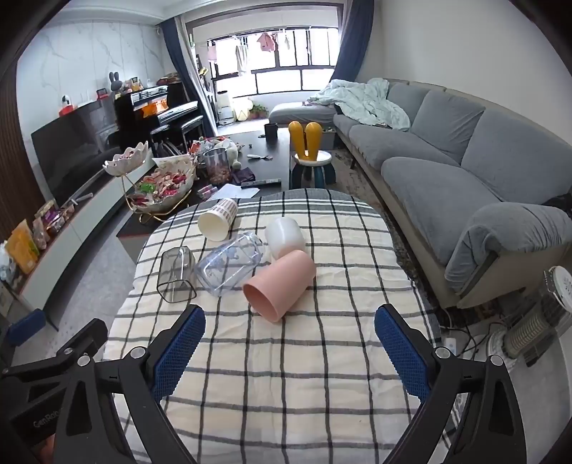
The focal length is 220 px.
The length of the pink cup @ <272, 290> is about 12.2 cm.
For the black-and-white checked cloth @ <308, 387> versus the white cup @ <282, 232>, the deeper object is the white cup.
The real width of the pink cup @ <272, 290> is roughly 6.5 cm.
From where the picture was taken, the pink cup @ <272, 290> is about 29.1 cm away.
